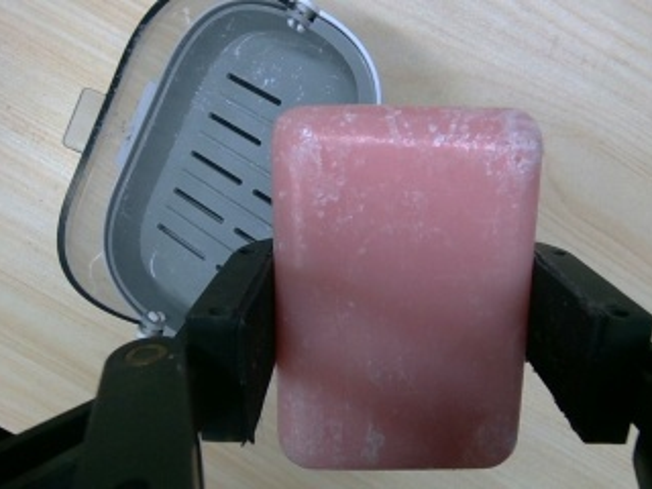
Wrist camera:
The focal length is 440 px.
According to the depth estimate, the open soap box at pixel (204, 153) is 17 centimeters from the camera.
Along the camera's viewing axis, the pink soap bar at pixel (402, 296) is 8 centimeters out.
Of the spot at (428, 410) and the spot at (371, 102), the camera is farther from the spot at (371, 102).
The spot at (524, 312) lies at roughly 8 centimeters from the camera.
